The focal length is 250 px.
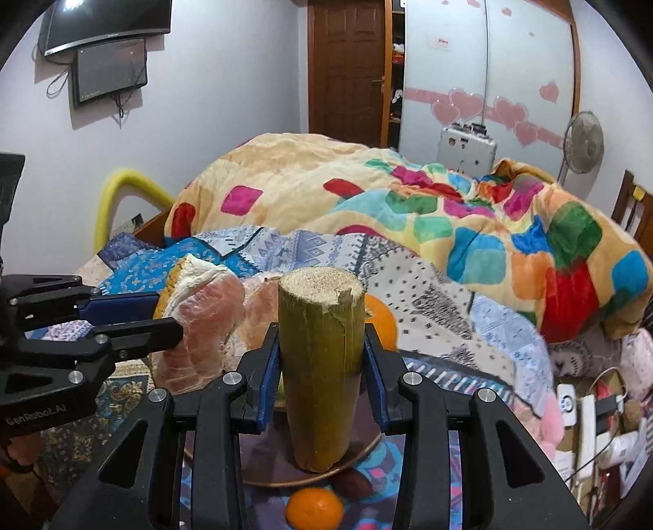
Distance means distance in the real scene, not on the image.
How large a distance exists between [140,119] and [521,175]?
167.1 centimetres

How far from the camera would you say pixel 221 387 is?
0.07 m

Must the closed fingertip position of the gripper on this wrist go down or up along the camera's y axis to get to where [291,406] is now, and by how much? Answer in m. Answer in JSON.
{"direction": "down", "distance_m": 0.026}

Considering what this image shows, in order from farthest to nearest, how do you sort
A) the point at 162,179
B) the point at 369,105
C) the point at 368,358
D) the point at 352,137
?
the point at 352,137
the point at 369,105
the point at 162,179
the point at 368,358

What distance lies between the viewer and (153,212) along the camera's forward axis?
1175 mm

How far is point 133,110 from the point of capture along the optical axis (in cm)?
80.6

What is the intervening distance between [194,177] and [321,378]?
1.66 metres

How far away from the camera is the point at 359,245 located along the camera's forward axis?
14.26 inches

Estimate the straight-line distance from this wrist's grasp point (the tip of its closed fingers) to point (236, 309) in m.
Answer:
0.06

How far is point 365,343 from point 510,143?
2.02 m

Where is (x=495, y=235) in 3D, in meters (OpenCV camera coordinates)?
(0.363, -0.073, 0.425)

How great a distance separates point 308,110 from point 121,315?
110.66 inches

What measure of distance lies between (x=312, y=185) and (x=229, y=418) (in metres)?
0.53

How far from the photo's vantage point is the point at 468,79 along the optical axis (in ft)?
3.78

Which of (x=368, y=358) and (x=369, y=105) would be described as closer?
(x=368, y=358)

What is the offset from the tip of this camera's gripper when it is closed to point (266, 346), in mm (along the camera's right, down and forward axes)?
(-22, -6, -33)

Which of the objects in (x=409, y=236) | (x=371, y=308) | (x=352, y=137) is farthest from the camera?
(x=352, y=137)

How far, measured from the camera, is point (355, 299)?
9.0cm

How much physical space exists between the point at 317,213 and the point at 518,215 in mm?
557

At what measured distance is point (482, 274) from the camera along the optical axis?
369mm

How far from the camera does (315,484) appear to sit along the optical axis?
0.365 ft

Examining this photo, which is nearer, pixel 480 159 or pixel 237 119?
pixel 480 159

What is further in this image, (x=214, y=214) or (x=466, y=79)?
(x=466, y=79)

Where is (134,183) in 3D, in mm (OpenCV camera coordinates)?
(-931, -441, 965)

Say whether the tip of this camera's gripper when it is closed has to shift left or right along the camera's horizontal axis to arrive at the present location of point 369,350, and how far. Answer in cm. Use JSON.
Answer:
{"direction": "right", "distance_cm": 1.9}

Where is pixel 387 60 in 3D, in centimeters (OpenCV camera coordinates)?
(49.1, -150.3, 129.0)

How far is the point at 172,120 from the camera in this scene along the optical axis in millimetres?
1066
